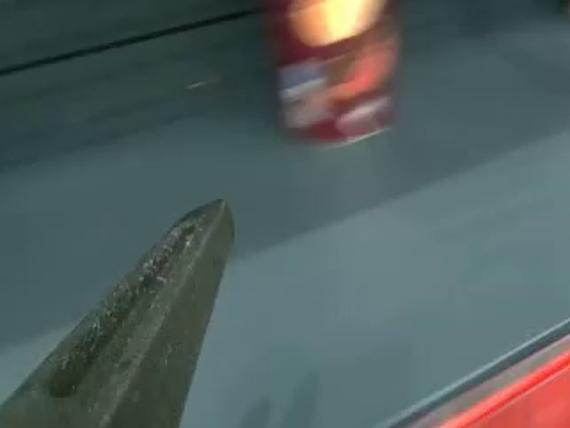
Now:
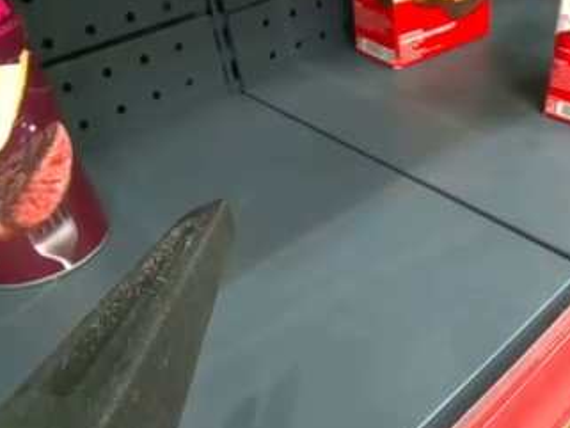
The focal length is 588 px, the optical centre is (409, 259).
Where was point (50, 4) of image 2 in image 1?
out of view
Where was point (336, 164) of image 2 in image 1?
[563, 94]
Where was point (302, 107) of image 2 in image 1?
[529, 51]
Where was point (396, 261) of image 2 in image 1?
out of view
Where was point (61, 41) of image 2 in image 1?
out of view
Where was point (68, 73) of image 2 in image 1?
out of view
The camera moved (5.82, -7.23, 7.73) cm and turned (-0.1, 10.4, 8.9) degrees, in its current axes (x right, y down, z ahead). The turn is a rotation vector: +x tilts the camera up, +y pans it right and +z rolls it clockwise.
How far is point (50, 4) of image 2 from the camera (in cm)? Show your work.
In image 1: out of view, so can't triangulate
Depth by eye ≈ 33.7 cm
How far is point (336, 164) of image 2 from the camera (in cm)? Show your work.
In image 1: (563, 94)
Lens distortion: small
Without the rotation = (563, 94) rotated by (0.1, -10.4, -8.9) degrees = (427, 84)
Disparity in x = 427 − 336 = 91 px
Pixels from centre = 427 − 409 = 18 px
Depth = (focal length × move right − pixels from centre × move ahead) ÷ disparity = (588 × 5.82 − 18 × 7.73) ÷ 91 = (3422.16 − 139.14) ÷ 91 = 3283.02 ÷ 91 = 36.1 cm
